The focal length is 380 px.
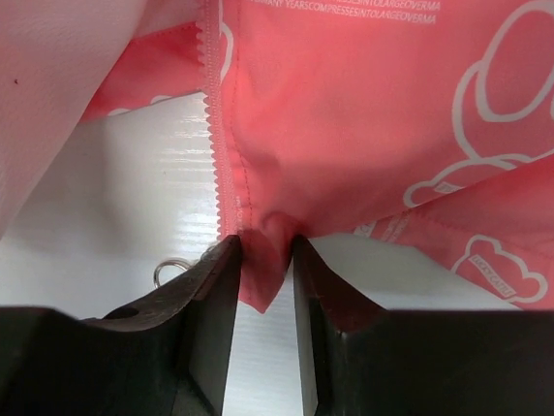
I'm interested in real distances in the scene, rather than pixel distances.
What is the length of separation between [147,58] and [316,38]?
0.199ft

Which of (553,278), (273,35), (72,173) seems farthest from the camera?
(72,173)

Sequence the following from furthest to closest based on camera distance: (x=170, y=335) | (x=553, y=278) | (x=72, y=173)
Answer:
(x=72, y=173) → (x=553, y=278) → (x=170, y=335)

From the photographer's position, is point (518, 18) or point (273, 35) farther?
point (273, 35)

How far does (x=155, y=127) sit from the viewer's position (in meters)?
0.144

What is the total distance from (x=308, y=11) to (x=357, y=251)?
8.7 centimetres

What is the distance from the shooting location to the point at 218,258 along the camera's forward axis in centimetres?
11.5

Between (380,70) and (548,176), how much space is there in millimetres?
70

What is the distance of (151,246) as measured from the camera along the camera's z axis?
0.530 ft

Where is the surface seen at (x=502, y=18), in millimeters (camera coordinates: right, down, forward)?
(56, -47, 91)

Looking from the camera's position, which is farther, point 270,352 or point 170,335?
point 270,352

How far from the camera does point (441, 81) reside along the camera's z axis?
101 mm

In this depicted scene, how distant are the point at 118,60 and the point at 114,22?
1.6cm

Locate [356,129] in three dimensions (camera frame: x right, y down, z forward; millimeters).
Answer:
(24, -24, 114)

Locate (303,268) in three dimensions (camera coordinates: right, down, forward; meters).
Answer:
(0.008, 0.017, 0.110)

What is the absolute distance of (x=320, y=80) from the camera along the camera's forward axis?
0.111m

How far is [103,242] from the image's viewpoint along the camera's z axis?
165 millimetres

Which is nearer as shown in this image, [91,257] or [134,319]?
[134,319]

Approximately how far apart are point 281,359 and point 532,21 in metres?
0.150

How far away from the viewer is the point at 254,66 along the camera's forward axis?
4.66 inches

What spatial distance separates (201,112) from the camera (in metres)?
0.138

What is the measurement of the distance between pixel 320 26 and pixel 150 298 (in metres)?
0.084

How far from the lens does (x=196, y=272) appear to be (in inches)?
4.04
